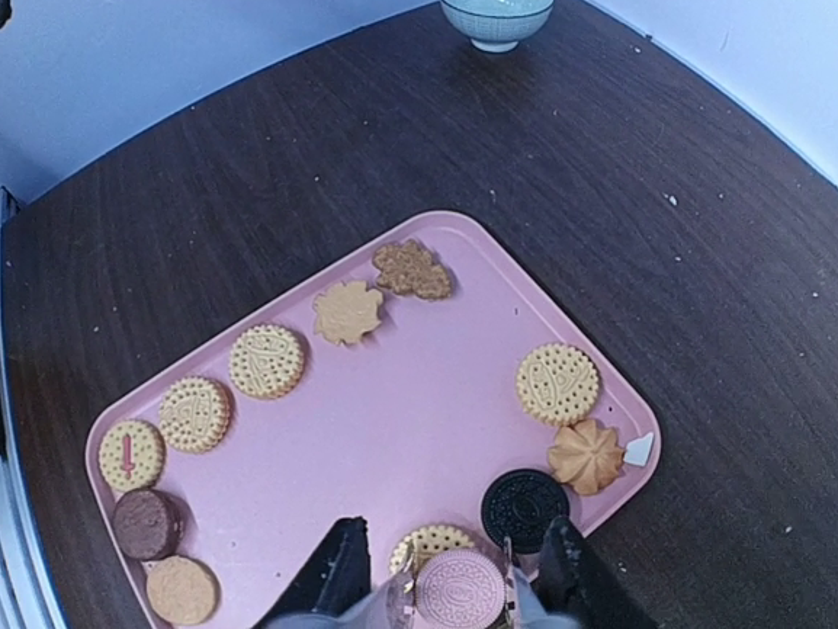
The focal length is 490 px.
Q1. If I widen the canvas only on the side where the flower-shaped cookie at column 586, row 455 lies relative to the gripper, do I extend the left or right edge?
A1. right

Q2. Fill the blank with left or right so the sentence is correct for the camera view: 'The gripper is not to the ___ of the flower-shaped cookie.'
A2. right

